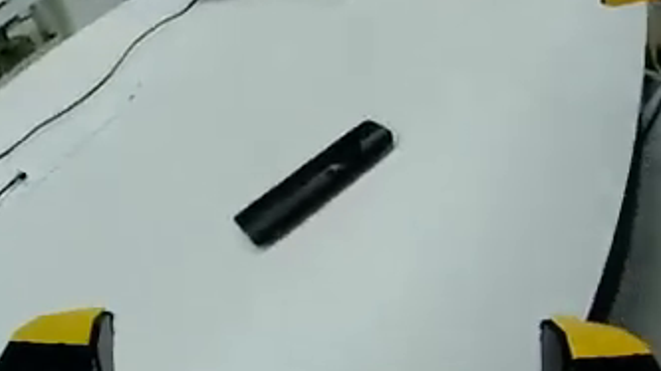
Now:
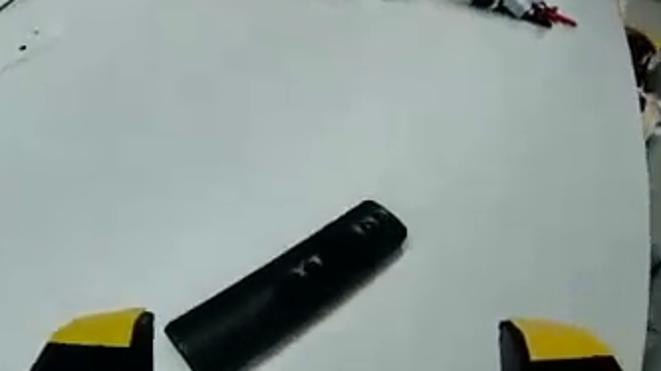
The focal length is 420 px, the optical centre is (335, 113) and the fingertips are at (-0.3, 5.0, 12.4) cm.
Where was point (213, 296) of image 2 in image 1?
[263, 196]
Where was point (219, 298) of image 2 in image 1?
[266, 197]
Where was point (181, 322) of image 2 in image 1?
[242, 212]
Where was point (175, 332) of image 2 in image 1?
[238, 218]
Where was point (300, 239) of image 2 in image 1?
[318, 153]
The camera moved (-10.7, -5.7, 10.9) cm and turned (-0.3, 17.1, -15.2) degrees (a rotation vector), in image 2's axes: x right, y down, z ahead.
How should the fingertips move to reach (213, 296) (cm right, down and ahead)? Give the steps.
Same point in image 1: (263, 196)
Lens distortion: too large to triangulate
Estimated depth ≈ 19.0 cm
Right of the camera ≈ -6.1 cm
Down from the camera ≈ 9.2 cm
Offset = (right, down, depth) − fingertips = (-6.1, 9.2, 19.0) − (-0.3, 5.0, 12.4) = (-5.8, 4.2, 6.6) cm
If I closed now, would that point be between the fingertips? no
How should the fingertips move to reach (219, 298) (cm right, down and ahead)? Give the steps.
Same point in image 1: (266, 197)
Lens distortion: too large to triangulate
Estimated depth ≈ 18.8 cm
Right of the camera ≈ -5.8 cm
Down from the camera ≈ 9.1 cm
Offset = (right, down, depth) − fingertips = (-5.8, 9.1, 18.8) − (-0.3, 5.0, 12.4) = (-5.5, 4.1, 6.4) cm
If I closed now, would that point be between the fingertips? no
